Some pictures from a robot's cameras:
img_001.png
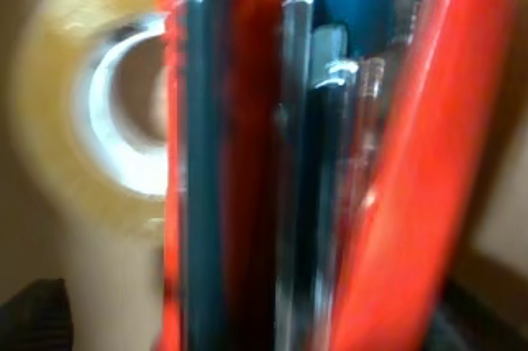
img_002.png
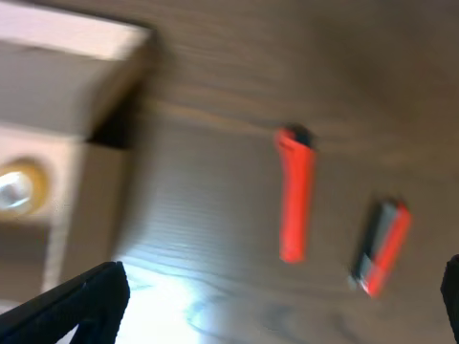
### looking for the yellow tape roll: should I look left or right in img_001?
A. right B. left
B

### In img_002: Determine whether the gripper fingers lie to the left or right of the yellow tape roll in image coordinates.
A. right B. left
A

